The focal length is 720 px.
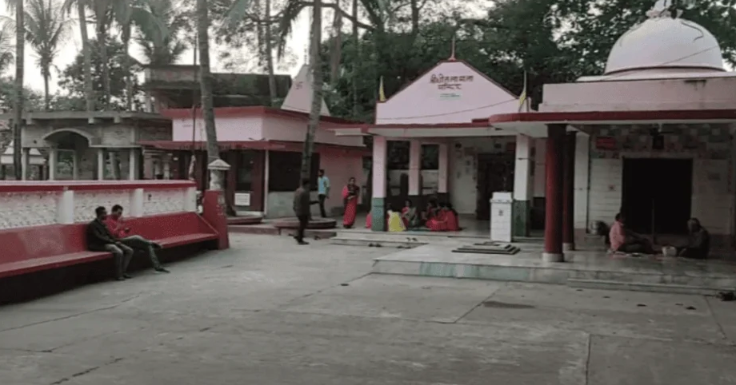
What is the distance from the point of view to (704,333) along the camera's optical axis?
806 cm

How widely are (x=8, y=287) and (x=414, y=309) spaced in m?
5.28

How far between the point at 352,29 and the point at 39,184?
19.1 meters

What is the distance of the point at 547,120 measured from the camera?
12250 millimetres

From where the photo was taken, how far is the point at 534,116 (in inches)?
482

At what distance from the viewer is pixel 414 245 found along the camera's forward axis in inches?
685

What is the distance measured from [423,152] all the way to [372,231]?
10.6 meters

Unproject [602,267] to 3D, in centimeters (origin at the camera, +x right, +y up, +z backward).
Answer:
(390, -126, -1200)

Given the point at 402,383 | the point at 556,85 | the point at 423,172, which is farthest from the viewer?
the point at 423,172

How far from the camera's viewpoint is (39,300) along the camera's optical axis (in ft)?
32.2

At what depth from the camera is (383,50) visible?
2573 cm

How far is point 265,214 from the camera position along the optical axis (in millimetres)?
22656

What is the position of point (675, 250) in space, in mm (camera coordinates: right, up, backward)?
(5897, -1112, -13833)

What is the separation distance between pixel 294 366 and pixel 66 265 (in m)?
5.54

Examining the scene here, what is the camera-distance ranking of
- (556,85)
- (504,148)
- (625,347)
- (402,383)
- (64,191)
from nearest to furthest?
1. (402,383)
2. (625,347)
3. (64,191)
4. (556,85)
5. (504,148)

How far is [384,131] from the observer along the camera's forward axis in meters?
18.7

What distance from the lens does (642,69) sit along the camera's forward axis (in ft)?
47.2

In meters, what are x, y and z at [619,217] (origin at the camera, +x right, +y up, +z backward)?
(4.84, -0.49, -13.90)

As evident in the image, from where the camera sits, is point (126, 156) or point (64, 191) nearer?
point (64, 191)

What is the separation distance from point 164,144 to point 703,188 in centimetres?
1644

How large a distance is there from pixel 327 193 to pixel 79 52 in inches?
918

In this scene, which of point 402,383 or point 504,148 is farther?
point 504,148

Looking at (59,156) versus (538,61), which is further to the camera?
(59,156)
